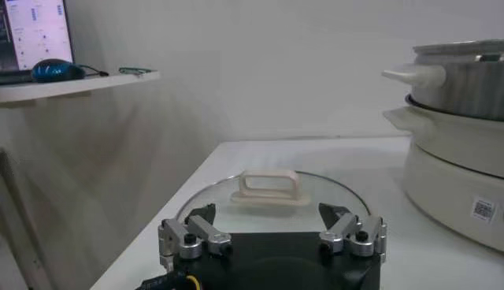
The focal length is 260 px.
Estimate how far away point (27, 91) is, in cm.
33.5
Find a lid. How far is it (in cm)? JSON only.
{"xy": [266, 202], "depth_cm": 37.3}
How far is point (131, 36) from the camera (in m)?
0.698
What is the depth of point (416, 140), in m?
0.343
